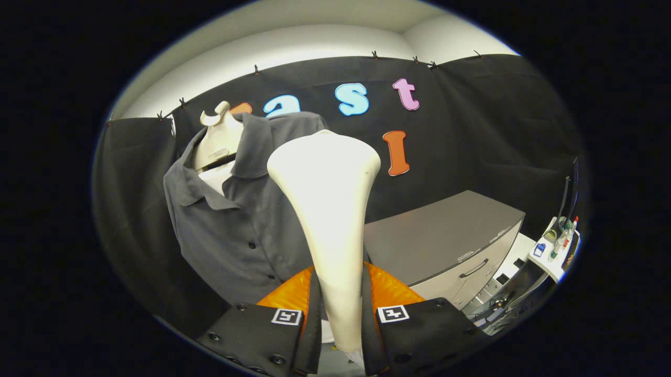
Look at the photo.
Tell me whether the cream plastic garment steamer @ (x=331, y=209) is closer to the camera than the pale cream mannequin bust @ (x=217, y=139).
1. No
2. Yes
2. Yes

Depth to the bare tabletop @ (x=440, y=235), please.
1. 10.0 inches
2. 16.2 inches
2. 16.2 inches

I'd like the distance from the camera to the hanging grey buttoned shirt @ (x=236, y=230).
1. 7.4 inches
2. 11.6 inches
2. 11.6 inches

